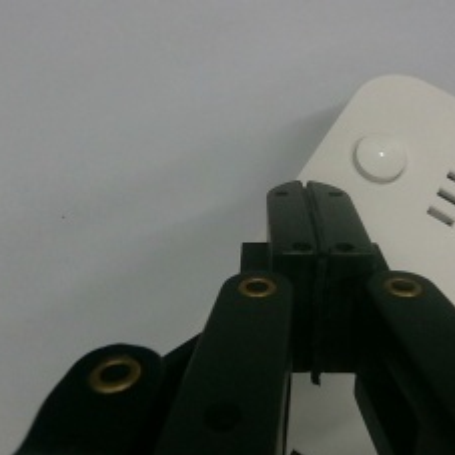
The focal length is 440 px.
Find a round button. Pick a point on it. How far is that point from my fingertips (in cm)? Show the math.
Where the fingertips would meet: pixel (294, 221), depth ≈ 10.8 cm
Round button: pixel (381, 157), depth ≈ 12.4 cm
Forward = object depth - fingertip depth = 12.4 - 10.8 = 1.6 cm
Right of the fingertips ≈ 2.6 cm
Down from the fingertips ≈ -1.9 cm
Distance = sqrt(forward^2 + right^2 + down^2) = sqrt(1.6^2 + 2.6^2 + (-1.9)^2) = 3.6 cm
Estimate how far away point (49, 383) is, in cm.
13.1
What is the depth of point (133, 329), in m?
0.137
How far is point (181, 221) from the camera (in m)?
0.148
